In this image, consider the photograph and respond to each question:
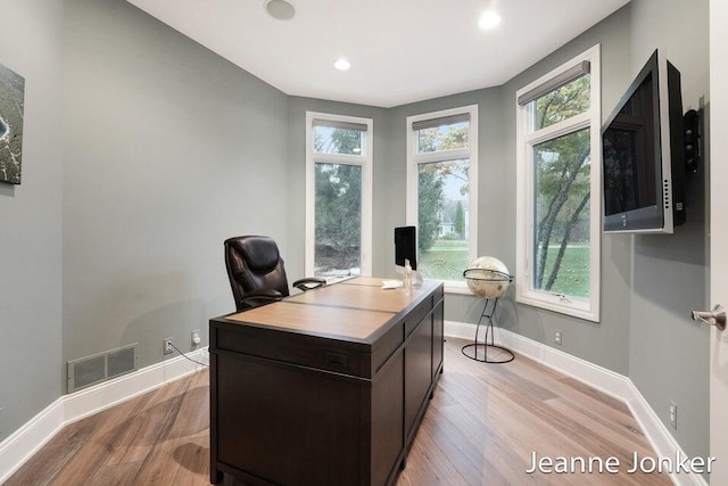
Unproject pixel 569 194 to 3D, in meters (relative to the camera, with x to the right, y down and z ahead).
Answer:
(1.86, -0.44, 2.89)

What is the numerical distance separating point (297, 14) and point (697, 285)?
9.87ft

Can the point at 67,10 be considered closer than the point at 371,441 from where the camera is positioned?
No

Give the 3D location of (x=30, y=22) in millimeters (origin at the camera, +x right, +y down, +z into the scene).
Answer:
(-1808, -1195, 1723)

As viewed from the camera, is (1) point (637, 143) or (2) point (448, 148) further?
(2) point (448, 148)

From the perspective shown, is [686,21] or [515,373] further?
[515,373]

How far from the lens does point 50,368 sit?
74.4 inches

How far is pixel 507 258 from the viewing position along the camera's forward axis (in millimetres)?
3492

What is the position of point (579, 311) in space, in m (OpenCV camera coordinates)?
(1.82, 0.58, 2.69)

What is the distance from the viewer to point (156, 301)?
249 cm

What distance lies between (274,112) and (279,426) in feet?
11.0

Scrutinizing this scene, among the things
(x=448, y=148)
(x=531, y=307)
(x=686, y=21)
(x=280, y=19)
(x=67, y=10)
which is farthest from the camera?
(x=448, y=148)

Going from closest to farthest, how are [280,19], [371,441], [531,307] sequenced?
[371,441]
[280,19]
[531,307]

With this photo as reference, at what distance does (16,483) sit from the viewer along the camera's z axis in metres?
1.53

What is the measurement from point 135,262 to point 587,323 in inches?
141

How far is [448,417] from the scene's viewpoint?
2123mm

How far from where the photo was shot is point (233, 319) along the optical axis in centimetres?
148

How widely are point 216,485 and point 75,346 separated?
1361mm

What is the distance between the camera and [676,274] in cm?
169

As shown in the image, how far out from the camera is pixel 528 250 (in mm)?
3279

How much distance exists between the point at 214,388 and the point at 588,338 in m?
2.79

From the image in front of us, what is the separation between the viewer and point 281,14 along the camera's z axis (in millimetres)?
2426

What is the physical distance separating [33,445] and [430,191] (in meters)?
3.93
